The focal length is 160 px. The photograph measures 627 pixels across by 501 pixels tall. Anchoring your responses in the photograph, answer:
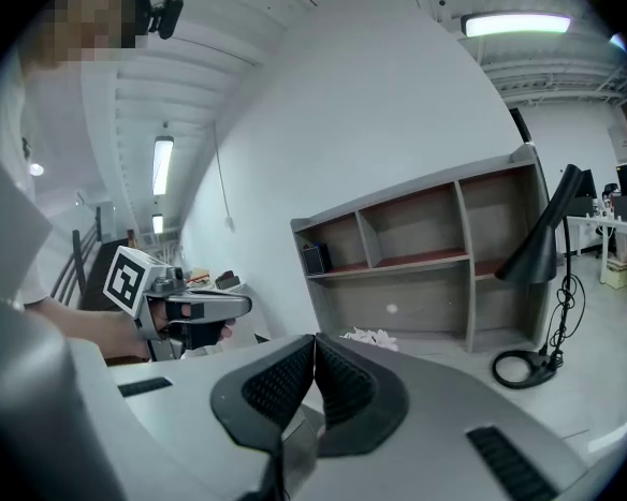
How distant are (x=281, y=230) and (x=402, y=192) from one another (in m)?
0.764

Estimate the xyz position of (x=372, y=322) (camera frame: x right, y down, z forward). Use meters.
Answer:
(0.282, 0.348, 0.714)

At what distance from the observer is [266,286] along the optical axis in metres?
1.308

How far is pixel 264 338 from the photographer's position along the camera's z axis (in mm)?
1600

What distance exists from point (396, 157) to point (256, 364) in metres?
0.707

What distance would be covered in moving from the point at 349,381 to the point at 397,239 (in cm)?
61.6

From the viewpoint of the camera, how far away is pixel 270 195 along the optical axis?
3.431ft

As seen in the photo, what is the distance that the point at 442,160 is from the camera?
429mm

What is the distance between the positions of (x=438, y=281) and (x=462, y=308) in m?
0.146

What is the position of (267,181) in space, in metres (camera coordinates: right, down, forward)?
(-0.309, -0.465, 1.036)

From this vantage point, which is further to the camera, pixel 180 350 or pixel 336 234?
pixel 336 234

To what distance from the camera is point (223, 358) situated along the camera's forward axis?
0.061 metres

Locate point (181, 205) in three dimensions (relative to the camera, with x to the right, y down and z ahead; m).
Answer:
(-3.073, -1.073, 3.160)

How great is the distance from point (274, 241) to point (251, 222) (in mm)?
316

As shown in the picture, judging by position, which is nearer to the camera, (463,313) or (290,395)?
(290,395)

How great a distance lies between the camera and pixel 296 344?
0.286 ft

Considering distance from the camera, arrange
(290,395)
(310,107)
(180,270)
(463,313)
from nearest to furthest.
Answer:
(290,395) → (180,270) → (463,313) → (310,107)

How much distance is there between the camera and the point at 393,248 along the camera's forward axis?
60.0 cm

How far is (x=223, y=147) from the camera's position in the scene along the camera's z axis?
1401 millimetres

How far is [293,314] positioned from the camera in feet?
3.802

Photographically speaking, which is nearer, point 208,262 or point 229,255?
point 229,255

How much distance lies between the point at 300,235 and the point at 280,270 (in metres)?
0.483

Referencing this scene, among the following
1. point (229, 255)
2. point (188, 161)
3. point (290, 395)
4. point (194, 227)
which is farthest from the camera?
point (194, 227)
